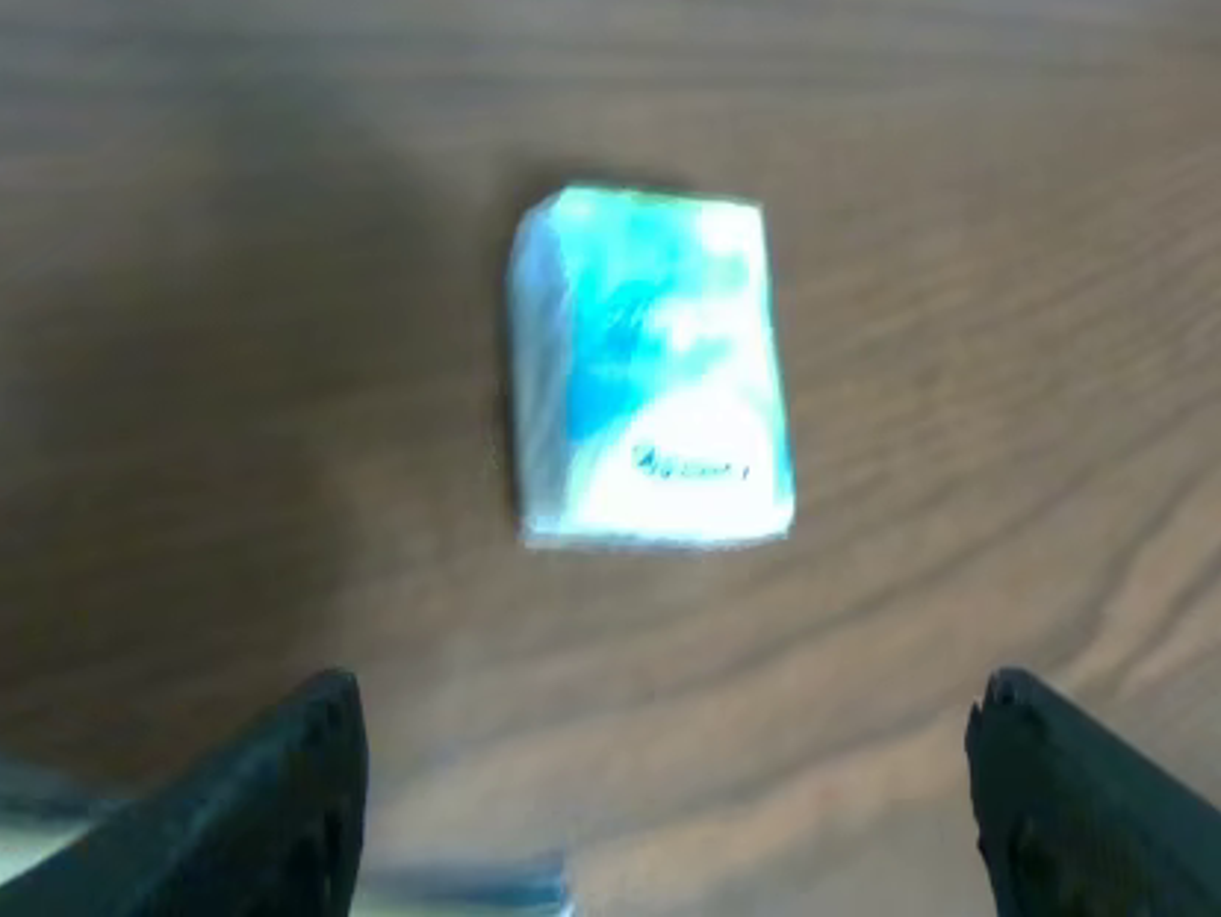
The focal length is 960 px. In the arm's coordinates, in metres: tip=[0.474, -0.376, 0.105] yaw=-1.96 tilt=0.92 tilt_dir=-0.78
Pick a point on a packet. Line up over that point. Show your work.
Packet: at (653, 372)
Spot straight below the gripper: (415, 735)
Error right in the image ≈ 0.030 m
Error up in the image ≈ 0.066 m
Image right, in the arm's axes = (cos(yaw), sin(yaw)) = (cos(-1.96), sin(-1.96)) = (-0.379, -0.925)
Image up, in the arm's axes = (-sin(yaw), cos(yaw)) = (0.925, -0.379)
Move = error right × image right + error up × image up = 0.030 × (-0.379, -0.925) + 0.066 × (0.925, -0.379) = (0.050, -0.053) m
New position = tip + move = (0.474, -0.376) + (0.050, -0.053) = (0.524, -0.429) m
Distance to move = √(0.050² + (-0.053)²) = 0.073 m
Already lined up (within 0.02 m)? 0.073 ≥ 0.02, so no
